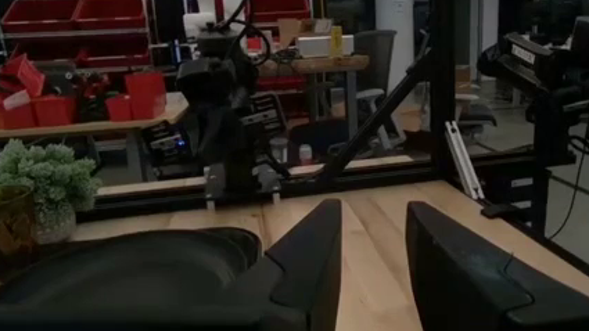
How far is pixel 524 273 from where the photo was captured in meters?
0.067

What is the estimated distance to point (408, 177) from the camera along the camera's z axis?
32.67 inches

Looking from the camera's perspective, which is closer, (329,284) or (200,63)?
(329,284)

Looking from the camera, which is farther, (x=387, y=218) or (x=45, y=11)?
(x=45, y=11)

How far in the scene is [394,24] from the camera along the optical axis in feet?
16.781

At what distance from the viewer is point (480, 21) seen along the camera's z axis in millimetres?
5071

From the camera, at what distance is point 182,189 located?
0.805 meters

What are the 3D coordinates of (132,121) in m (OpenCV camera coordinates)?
(-0.759, -0.212, 2.199)

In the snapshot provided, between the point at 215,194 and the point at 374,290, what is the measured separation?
1.157ft

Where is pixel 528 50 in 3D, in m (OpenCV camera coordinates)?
(0.462, -0.227, 0.833)

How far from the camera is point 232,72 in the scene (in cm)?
61.5

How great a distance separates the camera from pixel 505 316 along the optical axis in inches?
2.27

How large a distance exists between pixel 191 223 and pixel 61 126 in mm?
1541

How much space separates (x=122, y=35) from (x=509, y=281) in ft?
13.584

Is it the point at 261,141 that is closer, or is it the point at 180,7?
the point at 261,141

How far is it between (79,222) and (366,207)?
453mm

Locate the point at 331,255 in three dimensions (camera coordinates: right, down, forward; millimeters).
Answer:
(7, 15, 78)

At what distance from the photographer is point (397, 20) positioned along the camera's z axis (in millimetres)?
5121

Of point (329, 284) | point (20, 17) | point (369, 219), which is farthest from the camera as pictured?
point (20, 17)

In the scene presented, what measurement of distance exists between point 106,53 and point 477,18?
13.128 ft

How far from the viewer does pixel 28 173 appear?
0.611 m

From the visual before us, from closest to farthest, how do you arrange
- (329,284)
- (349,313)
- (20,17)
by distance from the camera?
(329,284), (349,313), (20,17)

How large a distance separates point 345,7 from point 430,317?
5.442m
